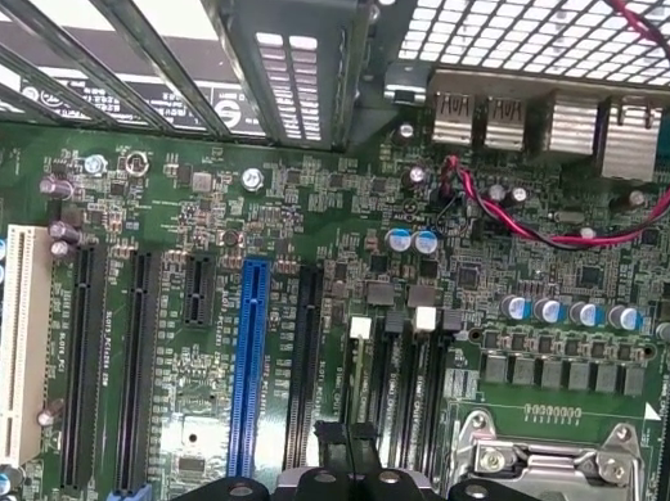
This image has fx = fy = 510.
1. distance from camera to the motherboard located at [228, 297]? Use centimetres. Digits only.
19.0
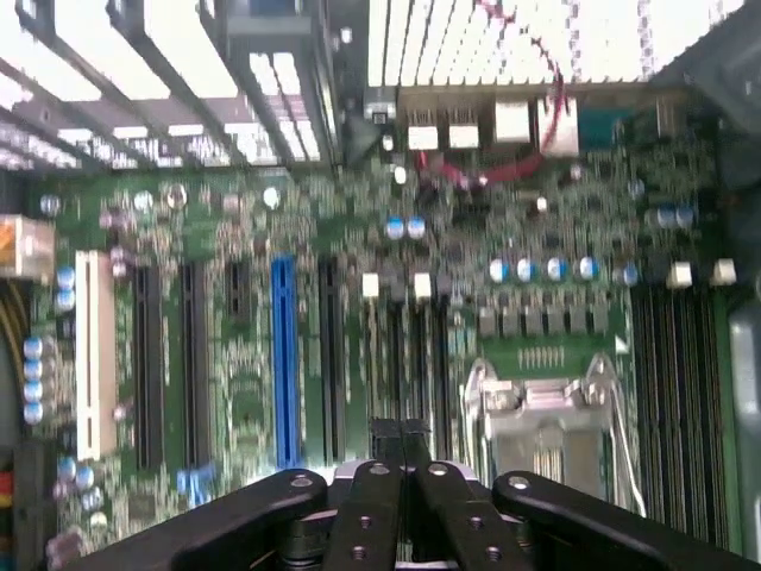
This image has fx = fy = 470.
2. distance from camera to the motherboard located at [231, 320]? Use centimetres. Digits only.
21.2
